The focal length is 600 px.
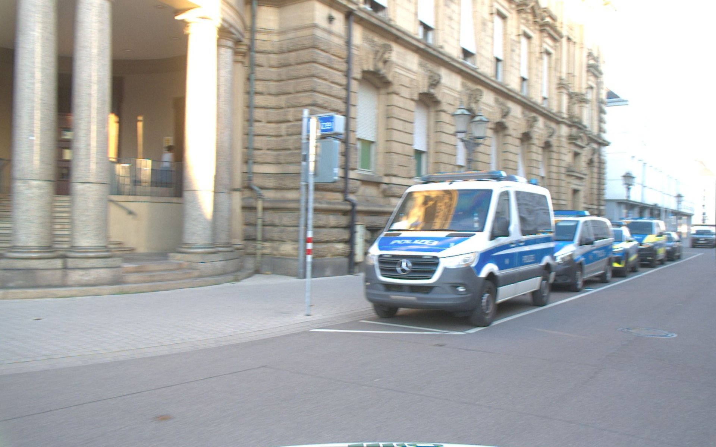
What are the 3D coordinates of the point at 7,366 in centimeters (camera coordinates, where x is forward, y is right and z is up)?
(664, -393, -155)

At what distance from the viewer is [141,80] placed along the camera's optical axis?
20.1 meters

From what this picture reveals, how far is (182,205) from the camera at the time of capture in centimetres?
1696

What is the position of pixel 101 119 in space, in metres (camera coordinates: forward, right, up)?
(11.71, -5.10, 1.85)

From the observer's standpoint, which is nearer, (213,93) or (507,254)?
(507,254)

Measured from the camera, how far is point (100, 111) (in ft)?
38.2

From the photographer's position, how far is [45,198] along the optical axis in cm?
1114

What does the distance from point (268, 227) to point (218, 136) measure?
3.04 m

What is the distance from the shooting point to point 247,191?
16.6 metres

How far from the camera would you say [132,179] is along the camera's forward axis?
20179 millimetres

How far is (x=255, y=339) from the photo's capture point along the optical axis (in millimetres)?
8320

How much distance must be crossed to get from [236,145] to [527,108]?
1894 cm

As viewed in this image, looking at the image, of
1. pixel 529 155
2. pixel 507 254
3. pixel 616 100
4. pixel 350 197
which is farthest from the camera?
pixel 616 100

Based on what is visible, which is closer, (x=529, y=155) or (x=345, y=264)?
(x=345, y=264)

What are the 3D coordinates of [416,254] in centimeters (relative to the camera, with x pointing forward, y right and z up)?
(900, 79, -49)

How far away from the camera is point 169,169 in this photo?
1851 cm

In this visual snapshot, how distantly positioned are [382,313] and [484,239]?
2093 millimetres

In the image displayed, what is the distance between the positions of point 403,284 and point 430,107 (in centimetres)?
1464

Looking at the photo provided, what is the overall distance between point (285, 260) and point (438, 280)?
8.17m

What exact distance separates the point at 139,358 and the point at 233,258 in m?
7.98

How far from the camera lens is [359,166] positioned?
1884cm

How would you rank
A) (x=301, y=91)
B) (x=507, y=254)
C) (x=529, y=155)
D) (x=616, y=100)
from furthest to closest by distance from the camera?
(x=616, y=100), (x=529, y=155), (x=301, y=91), (x=507, y=254)

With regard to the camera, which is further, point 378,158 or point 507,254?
point 378,158
